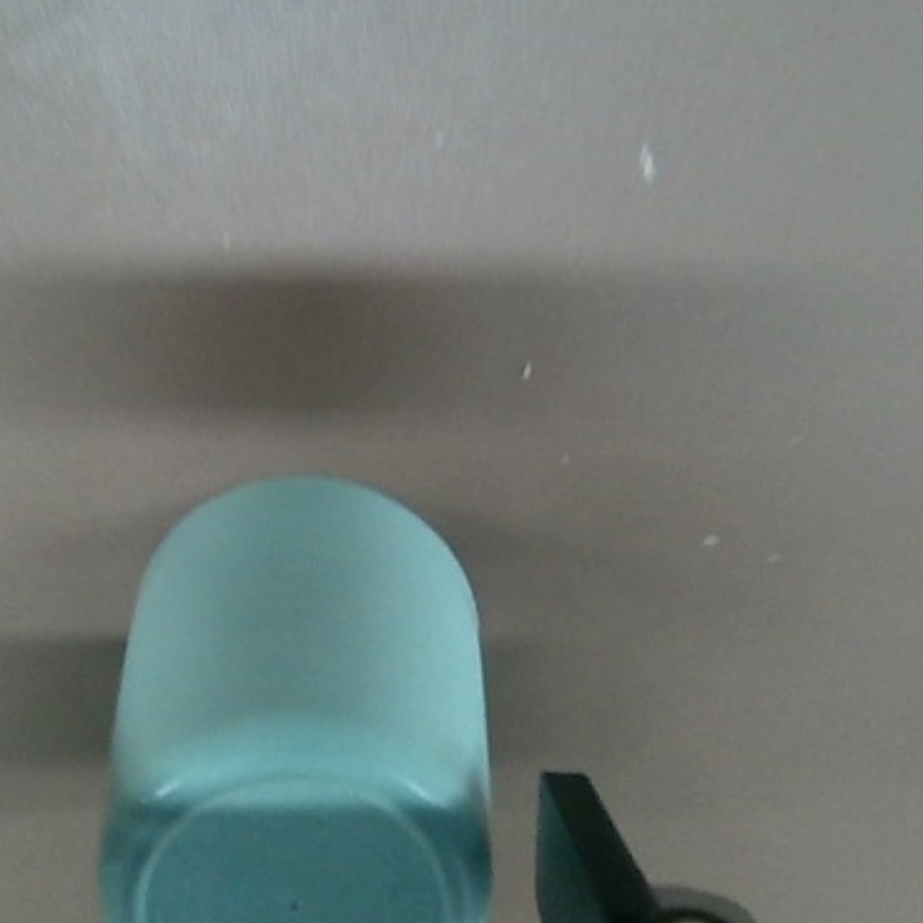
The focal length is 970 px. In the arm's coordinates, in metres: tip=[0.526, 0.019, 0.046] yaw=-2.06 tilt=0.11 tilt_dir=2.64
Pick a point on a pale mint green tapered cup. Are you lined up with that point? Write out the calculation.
Pale mint green tapered cup: at (297, 838)
Spot straight below the gripper: (263, 796)
Offset right in the picture ≈ 0.007 m
Offset up in the picture ≈ 0.017 m (as if seen from straight overhead; perspective puts the point's pixel below the landing spot)
Picture right, in the arm's axes = (cos(yaw), sin(yaw)) = (cos(-2.06), sin(-2.06)) = (-0.470, -0.883)
Picture up, in the arm's axes = (-sin(yaw), cos(yaw)) = (0.883, -0.470)
Move = offset right · picture right + offset up · picture up = 0.007 · (-0.470, -0.883) + 0.017 · (0.883, -0.470) = (0.012, -0.014) m
New position = tip + move = (0.526, 0.019) + (0.012, -0.014) = (0.538, 0.005) m
Distance to move = √(0.012² + (-0.014)²) = 0.018 m
Lined up (within 0.02 m)? 0.018 < 0.02, so yes
